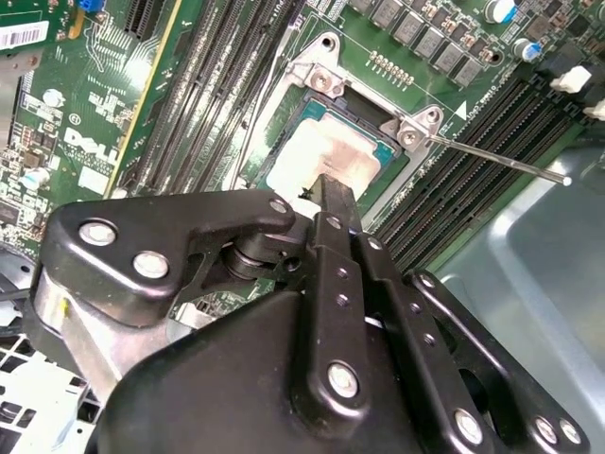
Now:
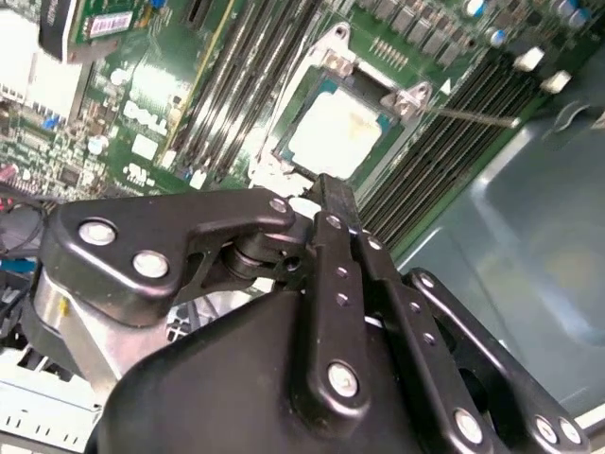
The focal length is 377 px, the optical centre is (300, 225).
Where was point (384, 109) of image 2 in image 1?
[384, 137]
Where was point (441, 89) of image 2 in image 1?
[456, 113]
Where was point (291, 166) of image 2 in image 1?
hidden
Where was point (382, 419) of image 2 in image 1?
on the gripper
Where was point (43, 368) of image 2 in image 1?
out of view
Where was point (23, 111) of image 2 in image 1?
out of view
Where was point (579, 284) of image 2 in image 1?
out of view
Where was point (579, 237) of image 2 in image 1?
out of view
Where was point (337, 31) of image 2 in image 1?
[325, 42]
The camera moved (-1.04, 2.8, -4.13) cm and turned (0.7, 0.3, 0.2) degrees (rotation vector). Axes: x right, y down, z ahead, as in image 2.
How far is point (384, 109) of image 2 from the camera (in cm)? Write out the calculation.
In image 1: (384, 137)
Lens distortion: small
Without the rotation = (384, 137) rotated by (-0.7, -0.3, -0.2) degrees = (381, 142)
Shift in y = 142 - 109 = 33 px
Pixels from centre = 142 - 225 = -83 px
Depth = (focal length * move down - pixels from centre * move ahead) / shift = (377 * 2.8 - (-83) * (-4.13)) / 33 = (1055.6 - 342.79) / 33 = 712.81 / 33 = 21.6 cm
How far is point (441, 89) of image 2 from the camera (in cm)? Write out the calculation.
In image 1: (456, 113)
Lens distortion: small
Without the rotation = (456, 113) rotated by (-0.7, -0.3, -0.2) degrees = (453, 118)
Shift in y = 118 - 89 = 29 px
Pixels from centre = 118 - 225 = -107 px
Depth = (focal length * move down - pixels from centre * move ahead) / shift = (377 * 2.8 - (-107) * (-4.13)) / 29 = (1055.6 - 441.91) / 29 = 613.69 / 29 = 21.2 cm
